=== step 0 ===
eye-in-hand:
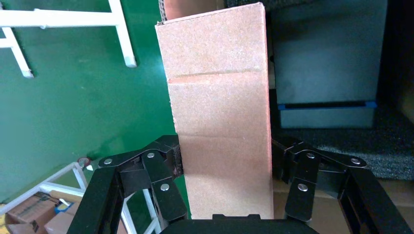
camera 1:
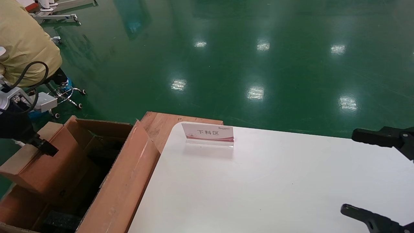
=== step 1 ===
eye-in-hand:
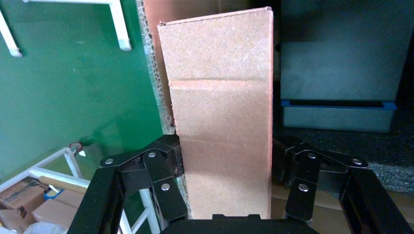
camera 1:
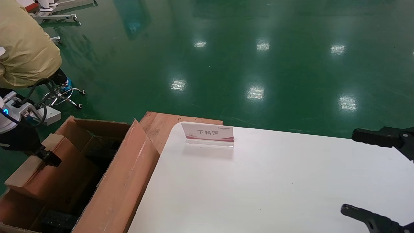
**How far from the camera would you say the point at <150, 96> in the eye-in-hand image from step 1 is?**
49.7 in

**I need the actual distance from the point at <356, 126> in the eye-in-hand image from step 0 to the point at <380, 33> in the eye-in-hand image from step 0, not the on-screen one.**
6.8 in

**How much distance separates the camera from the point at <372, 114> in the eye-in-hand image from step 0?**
16.6 in

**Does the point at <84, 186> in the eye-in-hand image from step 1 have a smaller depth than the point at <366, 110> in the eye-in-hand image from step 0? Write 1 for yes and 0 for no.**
0

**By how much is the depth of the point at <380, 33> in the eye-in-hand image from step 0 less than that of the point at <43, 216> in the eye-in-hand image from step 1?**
26.4 in

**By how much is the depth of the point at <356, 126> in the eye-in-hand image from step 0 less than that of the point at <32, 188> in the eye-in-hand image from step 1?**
31.4 in

